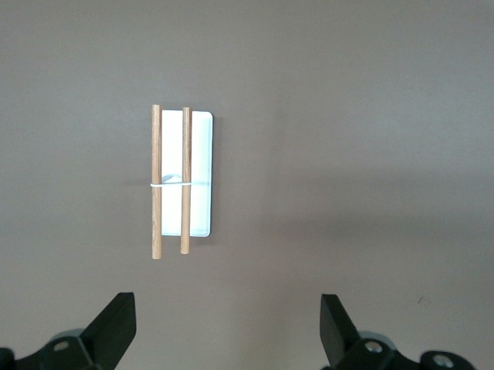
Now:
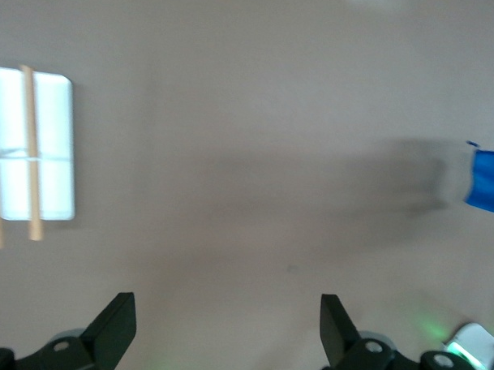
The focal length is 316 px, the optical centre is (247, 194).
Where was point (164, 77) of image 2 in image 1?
[292, 105]
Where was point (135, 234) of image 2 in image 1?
[262, 253]
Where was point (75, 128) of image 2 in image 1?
[215, 156]
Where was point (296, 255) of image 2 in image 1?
[429, 286]
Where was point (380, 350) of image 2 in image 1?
on the gripper
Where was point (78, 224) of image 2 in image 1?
[214, 241]
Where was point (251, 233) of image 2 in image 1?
[377, 258]
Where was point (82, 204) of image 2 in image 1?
[218, 223]
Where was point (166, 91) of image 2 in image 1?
[294, 118]
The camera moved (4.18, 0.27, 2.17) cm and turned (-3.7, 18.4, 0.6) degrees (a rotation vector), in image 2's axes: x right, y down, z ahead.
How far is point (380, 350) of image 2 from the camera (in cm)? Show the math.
Match in image 1: it moves with the camera, so can't triangulate
Estimated depth ≈ 10.2 cm
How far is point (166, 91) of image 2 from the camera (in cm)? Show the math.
Match in image 1: (294, 118)
Lens distortion: small
Without the rotation = (294, 118) rotated by (3.7, -18.4, -0.6) degrees = (191, 96)
Shift in x = 191 - 166 = 25 px
Pixels from centre = 191 - 247 = -56 px
Depth = (focal length × move right - pixels from centre × move ahead) / shift = (316 × 4.18 - (-56) × 2.17) / 25 = (1320.88 - (-121.52)) / 25 = 1442.4 / 25 = 57.7 cm
